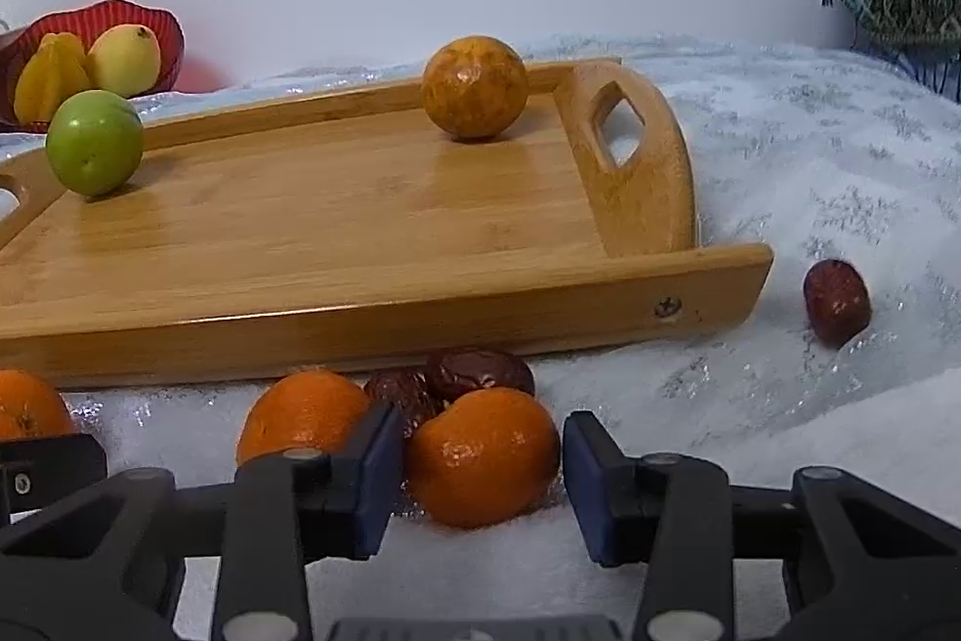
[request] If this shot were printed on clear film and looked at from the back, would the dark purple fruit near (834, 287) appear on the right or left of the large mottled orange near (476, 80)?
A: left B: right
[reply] A
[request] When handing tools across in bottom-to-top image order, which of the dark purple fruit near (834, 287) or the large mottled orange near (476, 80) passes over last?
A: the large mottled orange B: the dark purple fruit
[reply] A
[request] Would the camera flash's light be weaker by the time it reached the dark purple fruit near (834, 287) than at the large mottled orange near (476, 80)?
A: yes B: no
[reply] B
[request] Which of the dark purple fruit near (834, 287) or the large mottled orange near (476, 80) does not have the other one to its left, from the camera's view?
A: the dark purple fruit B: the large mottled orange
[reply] B
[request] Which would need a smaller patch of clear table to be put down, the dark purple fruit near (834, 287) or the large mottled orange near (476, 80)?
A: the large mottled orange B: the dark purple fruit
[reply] B
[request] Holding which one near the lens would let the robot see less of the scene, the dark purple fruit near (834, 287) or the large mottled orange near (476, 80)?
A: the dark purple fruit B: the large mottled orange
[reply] B
